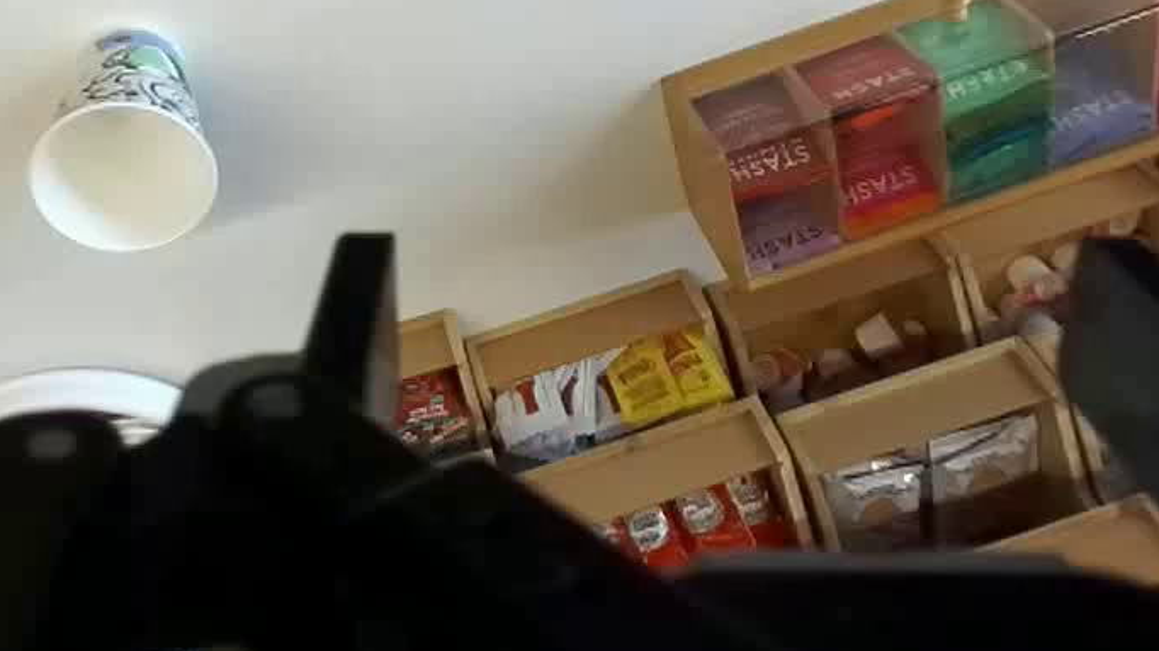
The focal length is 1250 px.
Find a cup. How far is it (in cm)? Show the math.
Position in the image: (124, 167)
Edge pixels: (84, 243), (182, 70)
Span in pixels = √((182 - 84)² + (243 - 70)²) = 199 px
True span ≈ 10.1 cm
Depth = focal length · true span / span in pixels = 1250 · 10.1 / 199 = 63.4 cm
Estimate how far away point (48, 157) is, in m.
0.613
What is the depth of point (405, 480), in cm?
9.7
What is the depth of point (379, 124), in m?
0.762
